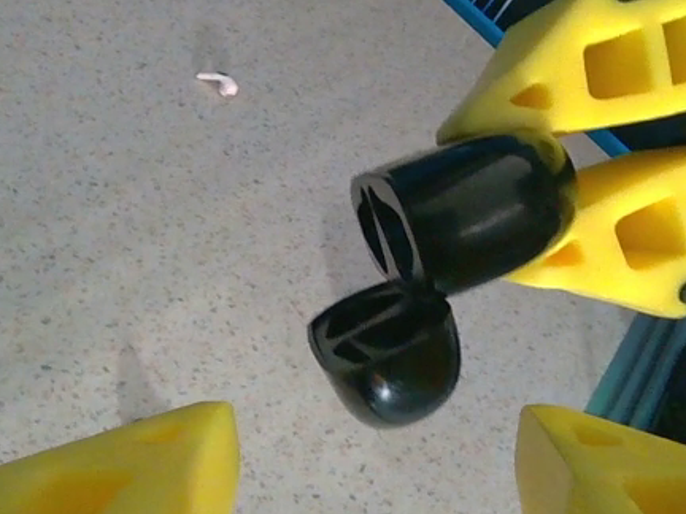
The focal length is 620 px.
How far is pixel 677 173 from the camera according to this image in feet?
0.325

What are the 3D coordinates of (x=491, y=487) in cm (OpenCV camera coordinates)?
(9.5, 14.7, 40.2)

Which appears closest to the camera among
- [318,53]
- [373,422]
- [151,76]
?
[373,422]

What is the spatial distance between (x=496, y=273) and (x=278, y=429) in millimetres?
305

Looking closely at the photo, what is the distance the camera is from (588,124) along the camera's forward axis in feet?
0.327

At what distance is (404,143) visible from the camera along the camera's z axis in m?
0.544

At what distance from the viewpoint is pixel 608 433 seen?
3.11 inches

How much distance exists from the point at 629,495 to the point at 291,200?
0.402 meters

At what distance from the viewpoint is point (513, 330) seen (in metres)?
0.480

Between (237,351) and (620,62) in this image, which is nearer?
(620,62)

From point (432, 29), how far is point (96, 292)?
1.545 ft

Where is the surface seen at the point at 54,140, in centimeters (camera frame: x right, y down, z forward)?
(-18.9, -7.7, 40.6)

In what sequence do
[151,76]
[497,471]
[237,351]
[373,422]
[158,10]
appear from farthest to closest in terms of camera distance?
[158,10] > [151,76] > [497,471] > [237,351] > [373,422]

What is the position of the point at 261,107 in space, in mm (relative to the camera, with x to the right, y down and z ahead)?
(-66, -122, 497)

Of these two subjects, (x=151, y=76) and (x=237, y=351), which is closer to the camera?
(x=237, y=351)

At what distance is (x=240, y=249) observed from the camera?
42.0 centimetres

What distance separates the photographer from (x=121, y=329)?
0.361m

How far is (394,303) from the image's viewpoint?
0.300 ft

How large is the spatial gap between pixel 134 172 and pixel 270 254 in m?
0.107

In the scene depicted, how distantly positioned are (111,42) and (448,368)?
464mm

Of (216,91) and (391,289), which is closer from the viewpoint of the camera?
(391,289)

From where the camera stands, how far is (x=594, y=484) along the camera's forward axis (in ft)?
0.223

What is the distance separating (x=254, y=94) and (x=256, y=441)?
0.278m
